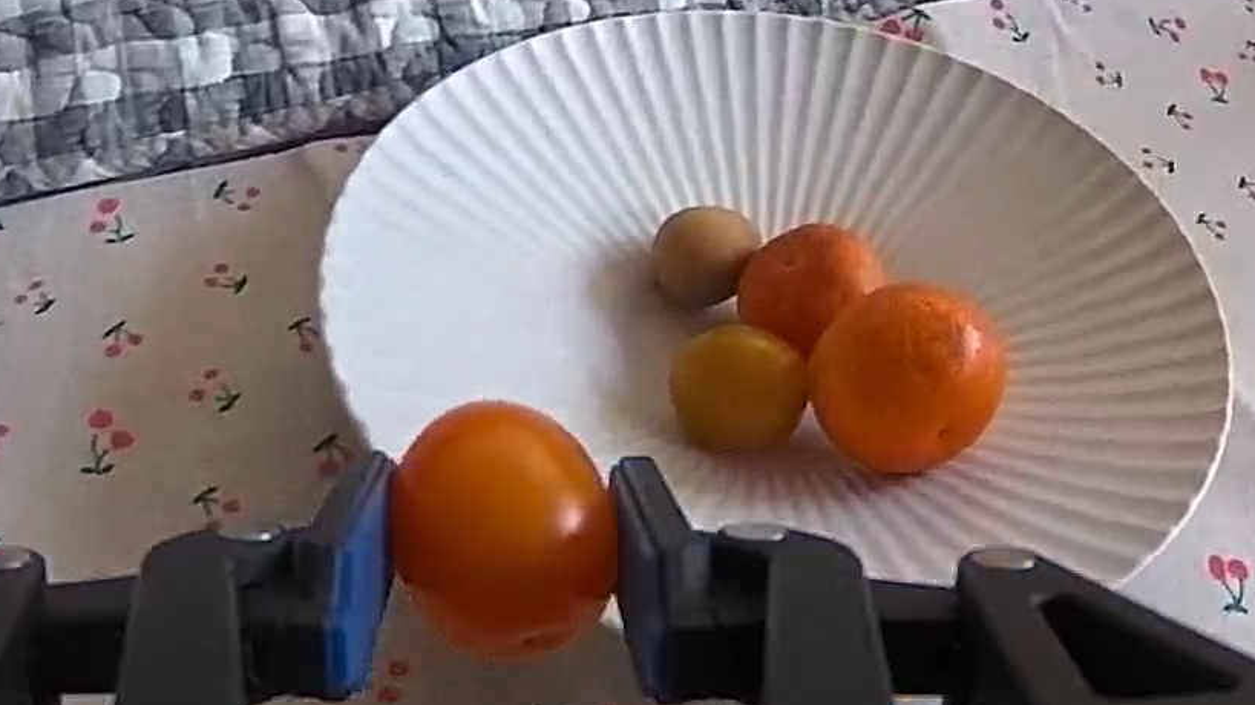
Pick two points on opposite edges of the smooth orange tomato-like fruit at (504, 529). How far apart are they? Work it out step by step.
Real size ≈ 3.2 cm
Endpoints: (504, 403), (504, 656)
Apparent size = 656 - 403 = 253 px
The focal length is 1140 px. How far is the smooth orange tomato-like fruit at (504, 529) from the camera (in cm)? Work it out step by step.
Depth = focal length · real size / apparent size = 1140 · 3.2 / 253 = 14.4 cm
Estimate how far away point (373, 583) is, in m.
0.12
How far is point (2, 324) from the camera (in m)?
0.29
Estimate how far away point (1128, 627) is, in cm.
7.8
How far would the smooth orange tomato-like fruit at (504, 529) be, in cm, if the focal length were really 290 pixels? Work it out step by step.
Depth = focal length · real size / apparent size = 290 · 3.2 / 253 = 3.7 cm
